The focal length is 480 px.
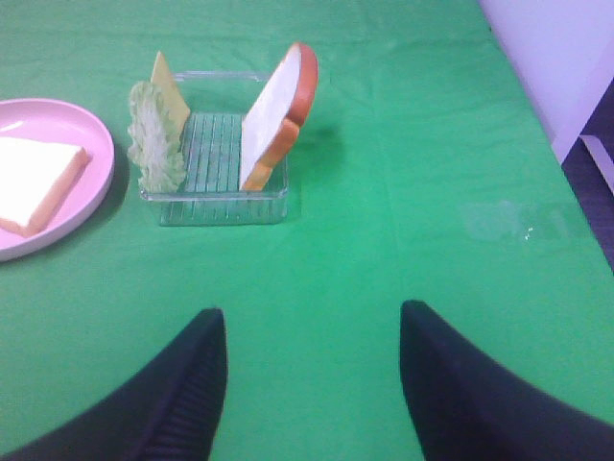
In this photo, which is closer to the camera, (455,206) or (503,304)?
(503,304)

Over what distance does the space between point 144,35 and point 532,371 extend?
63.8 centimetres

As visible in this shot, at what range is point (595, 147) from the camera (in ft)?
5.47

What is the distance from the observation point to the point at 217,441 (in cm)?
33.6

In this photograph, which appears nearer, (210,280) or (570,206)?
(210,280)

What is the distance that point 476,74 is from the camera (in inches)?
26.04

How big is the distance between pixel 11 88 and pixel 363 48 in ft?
1.52

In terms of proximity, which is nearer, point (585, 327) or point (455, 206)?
point (585, 327)

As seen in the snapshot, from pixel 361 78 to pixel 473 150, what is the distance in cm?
18.4

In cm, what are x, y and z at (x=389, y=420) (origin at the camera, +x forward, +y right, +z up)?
(35.1, 6.0, -15.1)

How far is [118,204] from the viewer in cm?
47.4

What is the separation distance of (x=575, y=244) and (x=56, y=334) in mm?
471

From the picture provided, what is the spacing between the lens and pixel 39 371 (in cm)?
36.3

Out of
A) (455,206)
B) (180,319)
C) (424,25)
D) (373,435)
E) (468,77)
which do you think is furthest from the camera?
(424,25)

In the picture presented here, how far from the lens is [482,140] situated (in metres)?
0.57

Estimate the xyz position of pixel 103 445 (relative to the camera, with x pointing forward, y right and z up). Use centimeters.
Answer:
(6.4, -2.7, -3.1)

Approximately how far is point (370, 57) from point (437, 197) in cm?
27.5

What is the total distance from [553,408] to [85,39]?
744 millimetres

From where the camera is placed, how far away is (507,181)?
523 mm

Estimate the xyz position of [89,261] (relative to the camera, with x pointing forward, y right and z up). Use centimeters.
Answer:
(42.8, -19.3, -4.3)

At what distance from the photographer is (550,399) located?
0.244ft

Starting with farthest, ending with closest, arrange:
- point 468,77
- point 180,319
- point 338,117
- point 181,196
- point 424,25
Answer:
point 424,25, point 468,77, point 338,117, point 181,196, point 180,319

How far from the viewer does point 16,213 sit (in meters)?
0.43
